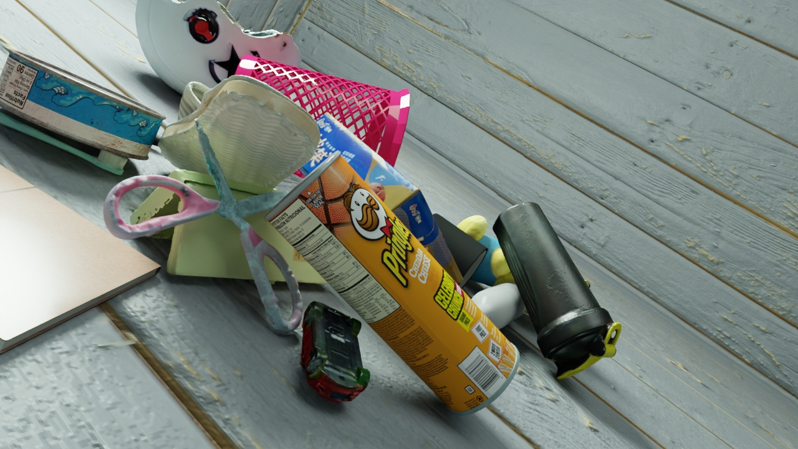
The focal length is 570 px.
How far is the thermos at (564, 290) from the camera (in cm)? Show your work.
Edge pixels: (503, 211), (596, 362)
True span across the line of sight ~ 23.0 cm
Apparent span = sqrt((596 - 503)**2 + (362 - 211)**2) = 177 px
Depth = focal length * true span / apparent span = 570 * 23.0 / 177 = 74.1 cm
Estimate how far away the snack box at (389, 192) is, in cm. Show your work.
Edge pixels: (315, 154), (467, 279)
True span across the line of sight ~ 22.2 cm
Apparent span = sqrt((467 - 315)**2 + (279 - 154)**2) = 197 px
Depth = focal length * true span / apparent span = 570 * 22.2 / 197 = 64.2 cm
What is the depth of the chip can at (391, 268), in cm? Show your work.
Edge pixels: (298, 183), (501, 393)
True span across the line of sight ~ 22.7 cm
Apparent span = sqrt((501 - 298)**2 + (393 - 183)**2) = 292 px
Depth = focal length * true span / apparent span = 570 * 22.7 / 292 = 44.3 cm
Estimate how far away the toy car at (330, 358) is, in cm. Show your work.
Edge pixels: (323, 303), (340, 402)
True span across the line of sight ~ 7.0 cm
Apparent span = sqrt((340 - 323)**2 + (402 - 303)**2) = 100 px
Depth = focal length * true span / apparent span = 570 * 7.0 / 100 = 39.9 cm
